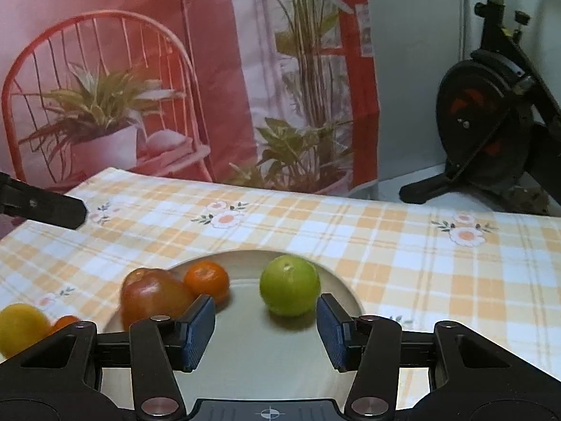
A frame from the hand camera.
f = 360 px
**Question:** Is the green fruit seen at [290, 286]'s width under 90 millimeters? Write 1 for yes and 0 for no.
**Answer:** 1

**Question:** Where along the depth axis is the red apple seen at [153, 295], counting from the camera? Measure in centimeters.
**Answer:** 23.2 centimeters

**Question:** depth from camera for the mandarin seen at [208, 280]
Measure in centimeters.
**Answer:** 27.9 centimeters

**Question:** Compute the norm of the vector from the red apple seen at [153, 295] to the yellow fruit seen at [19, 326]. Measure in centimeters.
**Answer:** 12.9 centimeters

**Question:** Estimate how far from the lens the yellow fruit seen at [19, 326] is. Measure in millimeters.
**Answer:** 230 millimeters

